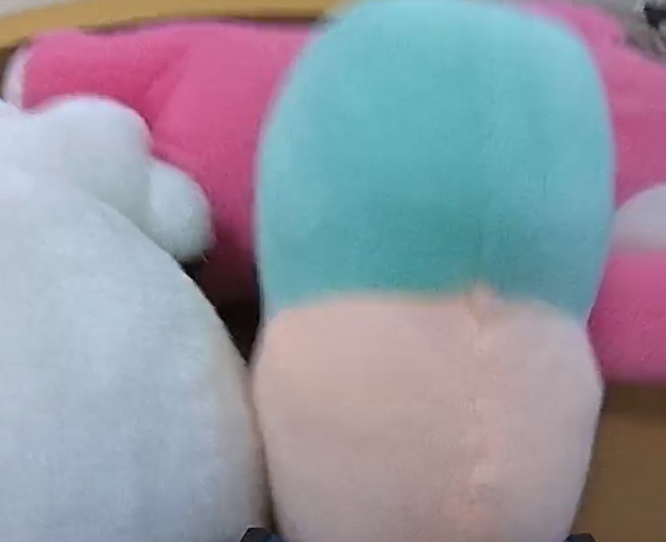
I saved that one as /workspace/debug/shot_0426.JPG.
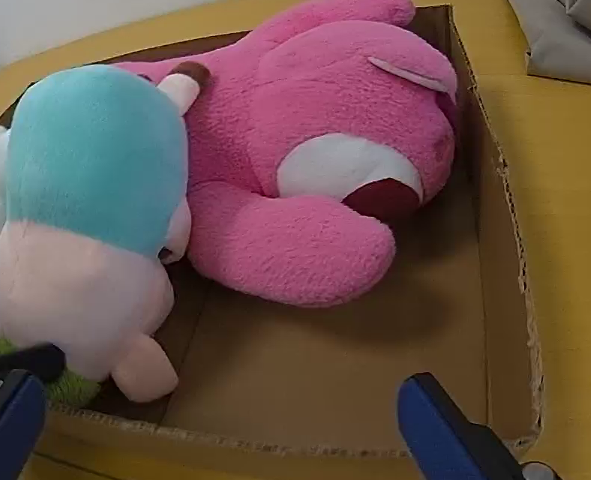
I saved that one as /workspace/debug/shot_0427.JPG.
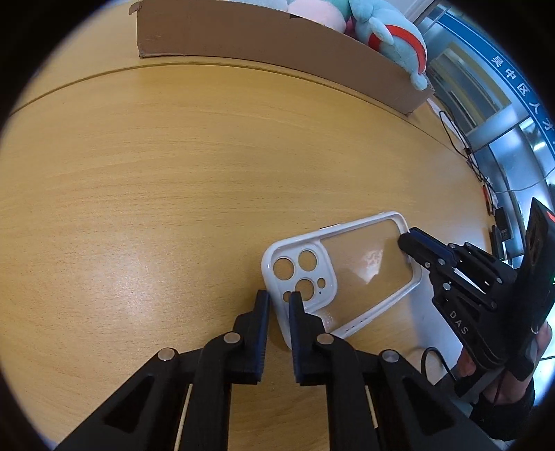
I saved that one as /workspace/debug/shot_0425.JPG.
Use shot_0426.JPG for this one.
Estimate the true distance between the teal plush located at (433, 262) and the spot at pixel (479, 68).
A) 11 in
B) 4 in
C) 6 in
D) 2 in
D
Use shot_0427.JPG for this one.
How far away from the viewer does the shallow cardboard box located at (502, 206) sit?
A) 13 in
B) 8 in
B
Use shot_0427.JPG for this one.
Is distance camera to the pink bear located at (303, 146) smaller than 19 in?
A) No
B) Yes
B
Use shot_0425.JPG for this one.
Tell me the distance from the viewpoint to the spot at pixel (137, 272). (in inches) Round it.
5 in
